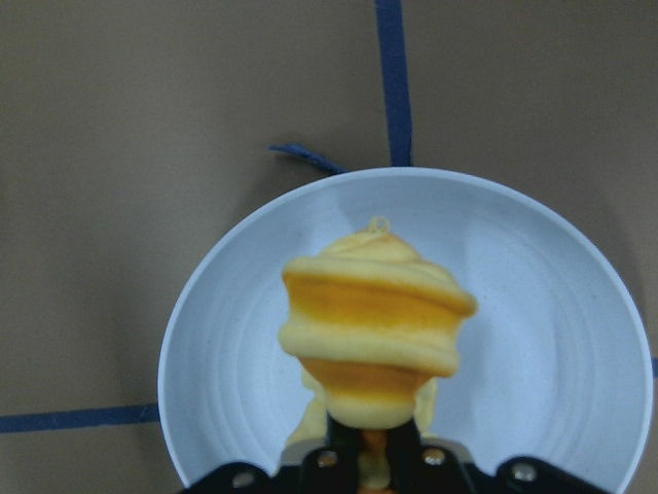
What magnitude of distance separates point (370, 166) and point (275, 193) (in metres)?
0.043

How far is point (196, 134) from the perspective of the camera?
0.203 meters

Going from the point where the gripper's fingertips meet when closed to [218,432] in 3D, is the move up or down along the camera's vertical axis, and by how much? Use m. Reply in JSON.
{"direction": "down", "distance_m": 0.029}

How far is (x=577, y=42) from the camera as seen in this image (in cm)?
18.3

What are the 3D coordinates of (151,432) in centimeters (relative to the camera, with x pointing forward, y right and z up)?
(24.1, -9.0, -9.4)

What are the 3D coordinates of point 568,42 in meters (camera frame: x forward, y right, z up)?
(0.183, 0.091, 0.078)

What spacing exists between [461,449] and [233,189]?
0.138 meters

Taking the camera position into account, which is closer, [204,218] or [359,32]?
[359,32]

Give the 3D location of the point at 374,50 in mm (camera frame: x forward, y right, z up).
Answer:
(189, 17, 77)

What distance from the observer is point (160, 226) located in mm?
214

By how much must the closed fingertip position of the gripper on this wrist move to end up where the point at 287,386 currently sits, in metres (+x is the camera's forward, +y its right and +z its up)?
(0.066, -0.032, -0.008)

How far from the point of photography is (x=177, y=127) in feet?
0.665

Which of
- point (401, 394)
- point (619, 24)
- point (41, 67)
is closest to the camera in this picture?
point (401, 394)

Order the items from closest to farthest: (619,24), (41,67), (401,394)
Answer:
1. (401,394)
2. (619,24)
3. (41,67)

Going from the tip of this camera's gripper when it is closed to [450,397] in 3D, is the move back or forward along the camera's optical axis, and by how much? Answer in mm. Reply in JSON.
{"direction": "forward", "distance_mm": 59}

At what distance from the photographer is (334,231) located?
197 millimetres

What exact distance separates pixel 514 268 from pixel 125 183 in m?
0.171

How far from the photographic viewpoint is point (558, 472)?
4.08 inches

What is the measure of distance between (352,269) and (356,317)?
0.041 ft

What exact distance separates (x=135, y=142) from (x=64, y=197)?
0.043 metres

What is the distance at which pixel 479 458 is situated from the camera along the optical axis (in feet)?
0.741

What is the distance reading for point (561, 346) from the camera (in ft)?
0.674

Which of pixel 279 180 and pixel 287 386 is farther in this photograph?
pixel 287 386

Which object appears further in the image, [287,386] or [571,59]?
[287,386]

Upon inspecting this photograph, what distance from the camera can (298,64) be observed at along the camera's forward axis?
193 mm

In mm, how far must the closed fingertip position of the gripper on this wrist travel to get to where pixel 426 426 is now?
23

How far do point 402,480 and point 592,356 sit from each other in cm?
12.9
